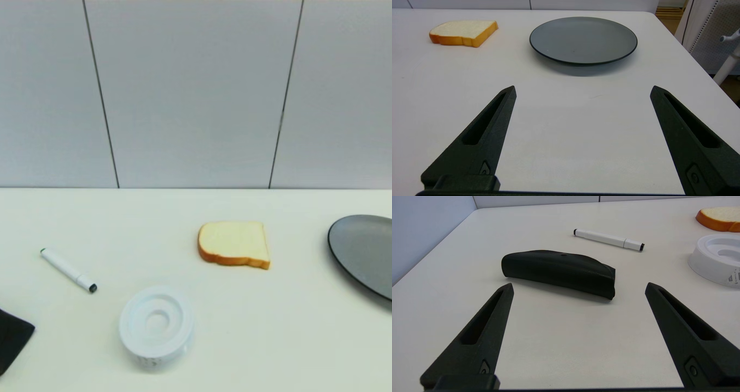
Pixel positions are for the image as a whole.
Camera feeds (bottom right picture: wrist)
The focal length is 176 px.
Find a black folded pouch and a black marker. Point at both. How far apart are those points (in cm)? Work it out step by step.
Black folded pouch: pixel (559, 271), depth ≈ 25.3 cm
Black marker: pixel (609, 240), depth ≈ 36.5 cm
Offset across the image ≈ 12.7 cm
Depth offset = 36.5 − 25.3 = 11.2 cm
Straight-line distance = √(offset across the image² + depth offset²) = √(12.7² + 11.2²) = 16.9 cm
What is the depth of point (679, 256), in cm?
32.6
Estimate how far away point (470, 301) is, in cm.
26.2
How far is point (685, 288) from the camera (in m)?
0.261
